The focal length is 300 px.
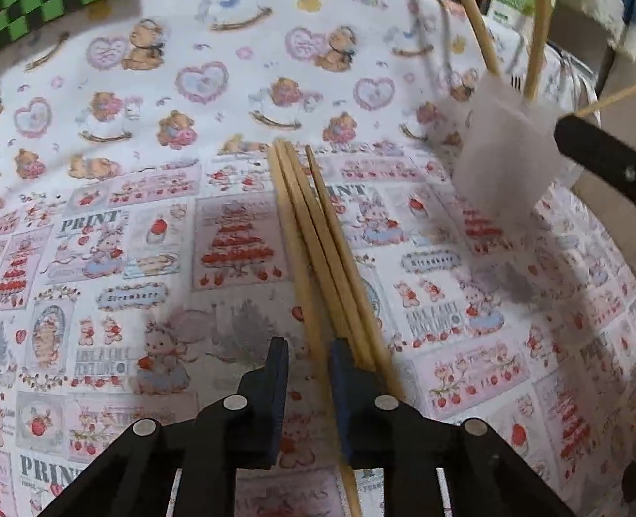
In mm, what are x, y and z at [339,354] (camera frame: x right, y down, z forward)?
(8, 35, 105)

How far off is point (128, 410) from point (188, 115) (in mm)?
191

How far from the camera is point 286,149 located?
0.733 ft

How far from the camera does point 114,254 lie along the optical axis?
151 mm

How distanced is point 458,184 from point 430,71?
101mm

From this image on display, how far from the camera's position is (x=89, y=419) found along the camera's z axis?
3.66 inches

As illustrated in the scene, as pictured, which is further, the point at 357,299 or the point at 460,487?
the point at 357,299

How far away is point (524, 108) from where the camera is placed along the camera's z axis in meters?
0.136

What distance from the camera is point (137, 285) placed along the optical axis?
14.1 cm

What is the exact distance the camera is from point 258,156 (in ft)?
0.724

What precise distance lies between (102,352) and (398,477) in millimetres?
142

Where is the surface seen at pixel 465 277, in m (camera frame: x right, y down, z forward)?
(0.092, 0.011, 0.170)

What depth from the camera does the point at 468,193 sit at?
215mm

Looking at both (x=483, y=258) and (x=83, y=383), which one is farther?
(x=483, y=258)

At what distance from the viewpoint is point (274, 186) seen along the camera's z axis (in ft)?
0.654

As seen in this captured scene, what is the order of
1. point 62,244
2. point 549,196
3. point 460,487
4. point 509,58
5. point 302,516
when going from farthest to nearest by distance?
point 549,196 → point 509,58 → point 62,244 → point 302,516 → point 460,487

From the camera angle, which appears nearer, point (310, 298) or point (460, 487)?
point (460, 487)

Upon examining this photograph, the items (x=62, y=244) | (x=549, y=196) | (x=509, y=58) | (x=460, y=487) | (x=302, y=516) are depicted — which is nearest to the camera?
(x=460, y=487)

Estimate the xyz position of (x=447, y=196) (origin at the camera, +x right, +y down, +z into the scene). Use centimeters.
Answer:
(10.4, -5.0, 21.9)

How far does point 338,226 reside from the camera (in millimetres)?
181

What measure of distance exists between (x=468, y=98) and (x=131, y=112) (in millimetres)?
289

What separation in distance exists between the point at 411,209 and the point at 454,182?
6.5 centimetres

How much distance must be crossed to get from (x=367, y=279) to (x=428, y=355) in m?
0.053
